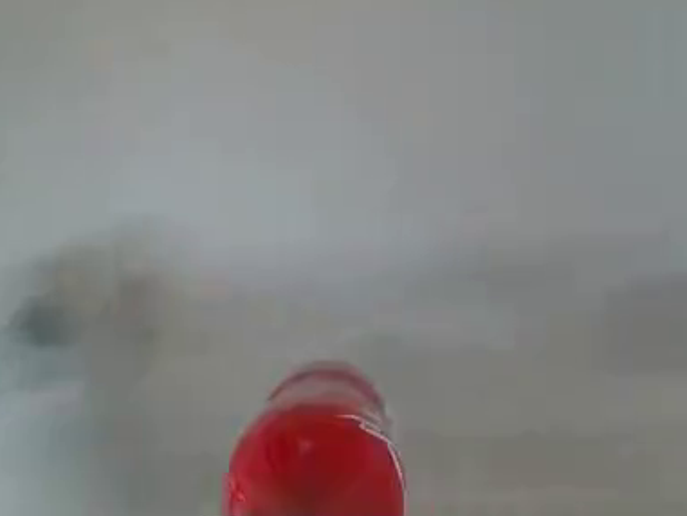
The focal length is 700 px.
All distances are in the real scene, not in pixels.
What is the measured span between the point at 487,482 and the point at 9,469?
490 millimetres

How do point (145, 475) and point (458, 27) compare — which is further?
point (145, 475)

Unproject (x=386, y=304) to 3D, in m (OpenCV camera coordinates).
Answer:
(0.030, 0.033, 0.486)

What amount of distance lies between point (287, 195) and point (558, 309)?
0.669ft

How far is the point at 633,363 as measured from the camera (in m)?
0.422

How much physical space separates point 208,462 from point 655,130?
41.9cm

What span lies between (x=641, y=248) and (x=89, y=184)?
16.86 inches

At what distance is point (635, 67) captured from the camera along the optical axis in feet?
1.318

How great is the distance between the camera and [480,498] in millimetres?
476

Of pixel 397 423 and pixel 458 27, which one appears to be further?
pixel 397 423

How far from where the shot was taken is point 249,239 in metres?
0.527

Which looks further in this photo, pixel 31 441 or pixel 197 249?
pixel 31 441

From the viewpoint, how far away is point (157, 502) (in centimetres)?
60.8

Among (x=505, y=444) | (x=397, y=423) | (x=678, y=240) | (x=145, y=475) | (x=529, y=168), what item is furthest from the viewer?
(x=145, y=475)

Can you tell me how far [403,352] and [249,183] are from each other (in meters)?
0.168

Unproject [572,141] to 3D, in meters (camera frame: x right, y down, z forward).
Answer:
(0.137, -0.069, 0.421)

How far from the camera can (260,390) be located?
21.37 inches

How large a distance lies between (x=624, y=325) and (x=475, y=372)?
101 millimetres

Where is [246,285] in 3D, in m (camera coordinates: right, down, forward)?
(-0.074, 0.022, 0.535)

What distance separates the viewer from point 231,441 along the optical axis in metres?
0.563

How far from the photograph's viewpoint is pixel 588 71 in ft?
1.354

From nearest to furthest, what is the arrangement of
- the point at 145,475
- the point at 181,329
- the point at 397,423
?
the point at 397,423 < the point at 181,329 < the point at 145,475

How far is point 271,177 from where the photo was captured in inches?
20.17
